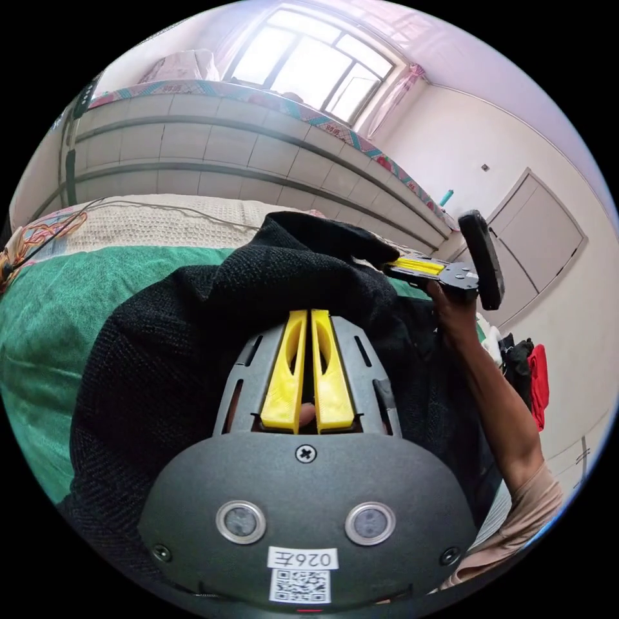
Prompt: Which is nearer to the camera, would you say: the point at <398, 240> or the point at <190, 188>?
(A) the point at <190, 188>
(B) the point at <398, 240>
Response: (A) the point at <190, 188>

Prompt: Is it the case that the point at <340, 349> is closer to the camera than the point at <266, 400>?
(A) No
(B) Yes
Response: (A) No

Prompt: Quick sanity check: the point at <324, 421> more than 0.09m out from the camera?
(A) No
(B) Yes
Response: (A) No

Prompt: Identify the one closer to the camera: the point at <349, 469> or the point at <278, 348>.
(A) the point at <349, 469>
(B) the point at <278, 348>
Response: (A) the point at <349, 469>

